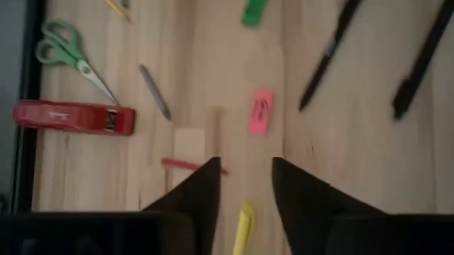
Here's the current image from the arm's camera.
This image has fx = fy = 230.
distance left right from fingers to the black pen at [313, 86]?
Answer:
0.082 meters right
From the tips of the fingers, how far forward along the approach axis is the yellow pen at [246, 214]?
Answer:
about 0.113 meters
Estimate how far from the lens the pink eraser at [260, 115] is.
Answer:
about 0.262 meters
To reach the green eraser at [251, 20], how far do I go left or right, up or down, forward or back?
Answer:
0.016 meters right; 0.085 meters up; 0.201 meters forward
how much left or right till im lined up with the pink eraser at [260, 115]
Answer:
0.026 meters right
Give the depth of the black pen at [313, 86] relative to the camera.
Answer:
about 0.250 meters
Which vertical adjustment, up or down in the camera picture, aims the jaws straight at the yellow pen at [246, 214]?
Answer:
down
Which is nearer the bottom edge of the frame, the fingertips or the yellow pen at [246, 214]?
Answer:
the yellow pen at [246, 214]
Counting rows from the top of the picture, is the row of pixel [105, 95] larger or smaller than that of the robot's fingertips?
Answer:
smaller
